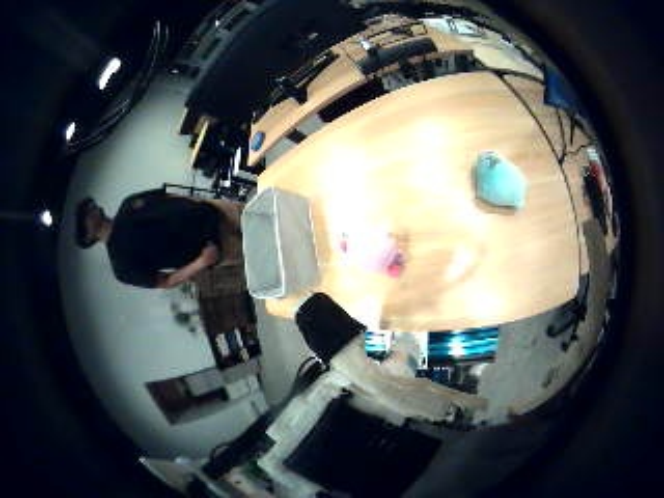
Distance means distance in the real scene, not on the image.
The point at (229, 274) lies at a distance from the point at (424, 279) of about 244.6 centimetres.
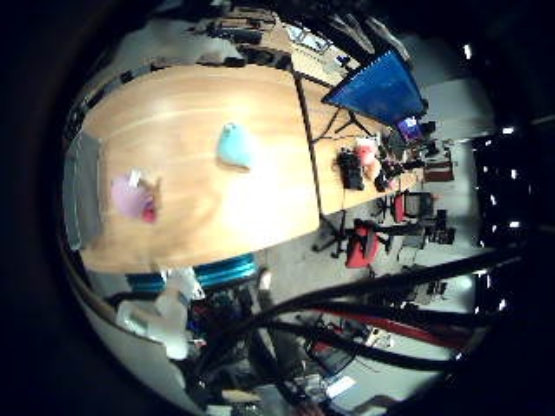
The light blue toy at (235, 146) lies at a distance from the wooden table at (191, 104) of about 25.3 centimetres.
